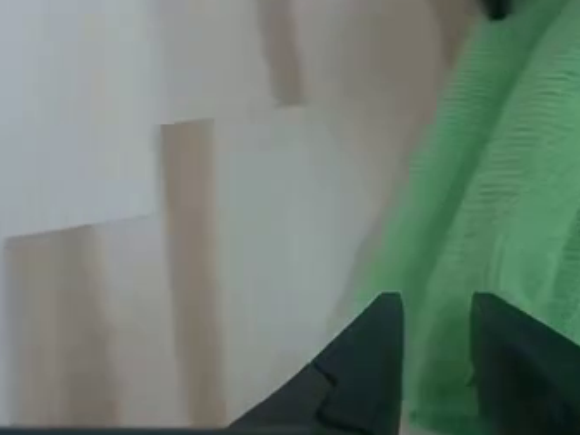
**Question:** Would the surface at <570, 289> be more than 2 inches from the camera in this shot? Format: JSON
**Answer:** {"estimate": true}

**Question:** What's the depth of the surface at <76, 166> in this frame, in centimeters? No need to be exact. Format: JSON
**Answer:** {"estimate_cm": 17}

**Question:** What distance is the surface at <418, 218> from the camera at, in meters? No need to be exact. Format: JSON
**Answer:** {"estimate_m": 0.15}

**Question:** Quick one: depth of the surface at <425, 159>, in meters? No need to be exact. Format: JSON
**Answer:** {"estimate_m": 0.16}

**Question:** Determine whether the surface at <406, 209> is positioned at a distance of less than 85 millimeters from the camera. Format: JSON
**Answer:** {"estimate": false}

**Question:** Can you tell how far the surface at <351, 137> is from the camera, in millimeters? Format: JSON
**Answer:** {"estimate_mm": 163}

